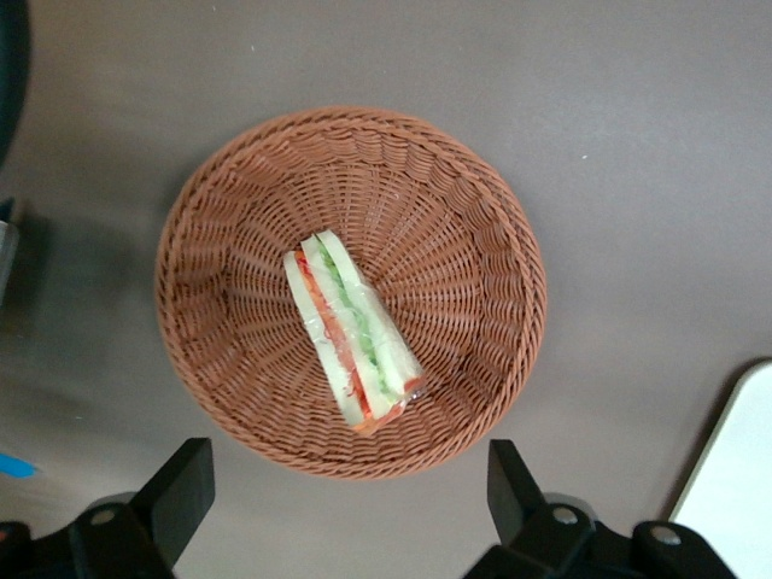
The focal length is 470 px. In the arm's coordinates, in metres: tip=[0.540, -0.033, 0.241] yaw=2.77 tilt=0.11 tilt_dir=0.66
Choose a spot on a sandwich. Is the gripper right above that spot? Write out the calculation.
Sandwich: at (349, 333)
Going straight down, the gripper lands at: (385, 302)
Offset right in the picture ≈ -0.022 m
Offset up in the picture ≈ -0.012 m
Picture right, in the arm's axes = (cos(yaw), sin(yaw)) = (cos(2.77), sin(2.77)) = (-0.932, 0.363)
Picture up, in the arm's axes = (-sin(yaw), cos(yaw)) = (-0.363, -0.932)
Move = offset right × picture right + offset up × picture up = -0.022 × (-0.932, 0.363) + (-0.012) × (-0.363, -0.932) = (0.025, 0.003) m
Target = tip + move = (0.540, -0.033) + (0.025, 0.003) = (0.565, -0.030) m
Length of the move = √(0.025² + 0.003²) = 0.025 m
Lined up (within 0.02 m)? 0.025 ≥ 0.02, so no
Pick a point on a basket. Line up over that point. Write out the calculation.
Basket: at (228, 216)
Going straight down, the gripper lands at: (385, 302)
Offset right in the picture ≈ -0.124 m
Offset up in the picture ≈ 0.060 m
Picture right, in the arm's axes = (cos(yaw), sin(yaw)) = (cos(2.77), sin(2.77)) = (-0.932, 0.363)
Picture up, in the arm's axes = (-sin(yaw), cos(yaw)) = (-0.363, -0.932)
Move = offset right × picture right + offset up × picture up = -0.124 × (-0.932, 0.363) + 0.060 × (-0.363, -0.932) = (0.094, -0.101) m
Target = tip + move = (0.540, -0.033) + (0.094, -0.101) = (0.634, -0.134) m
Length of the move = √(0.094² + (-0.101)²) = 0.138 m
Lined up before moving (within 0.02 m)? 0.138 ≥ 0.02, so no
